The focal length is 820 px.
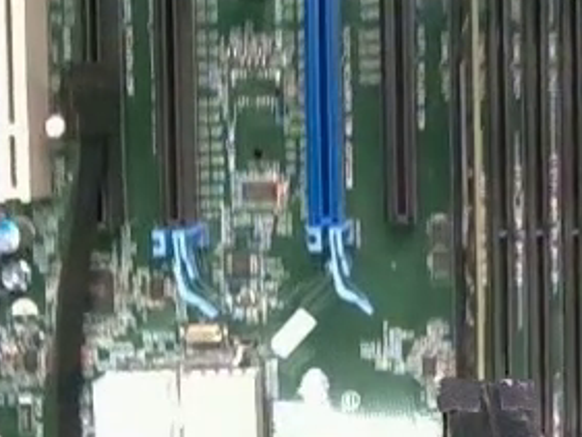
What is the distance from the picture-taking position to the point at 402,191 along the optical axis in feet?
0.742

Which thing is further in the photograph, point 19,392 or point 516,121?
point 19,392

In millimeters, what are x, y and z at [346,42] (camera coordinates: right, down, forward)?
(16, -49, 227)

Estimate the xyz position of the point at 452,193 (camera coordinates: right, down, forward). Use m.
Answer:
(0.045, -0.007, 0.226)

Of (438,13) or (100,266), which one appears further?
(100,266)

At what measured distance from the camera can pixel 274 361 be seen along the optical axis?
0.239 meters

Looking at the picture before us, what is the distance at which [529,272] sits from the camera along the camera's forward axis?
22.4 cm

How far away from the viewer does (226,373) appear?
0.237m

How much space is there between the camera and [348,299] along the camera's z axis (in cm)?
23.4

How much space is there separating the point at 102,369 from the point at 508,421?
0.143 metres

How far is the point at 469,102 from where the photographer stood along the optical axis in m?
0.223

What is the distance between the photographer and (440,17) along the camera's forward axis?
0.730 feet

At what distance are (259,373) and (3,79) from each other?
10.5 cm

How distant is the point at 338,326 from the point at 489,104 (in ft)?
0.249

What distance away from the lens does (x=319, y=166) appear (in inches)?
8.80

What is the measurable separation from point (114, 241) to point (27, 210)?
0.084 feet

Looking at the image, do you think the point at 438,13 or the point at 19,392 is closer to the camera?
the point at 438,13

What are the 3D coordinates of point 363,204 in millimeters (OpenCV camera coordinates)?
(21, -4, 231)

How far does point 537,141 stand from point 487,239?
0.031 meters

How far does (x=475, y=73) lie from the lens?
0.222 meters

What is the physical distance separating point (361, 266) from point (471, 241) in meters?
0.032
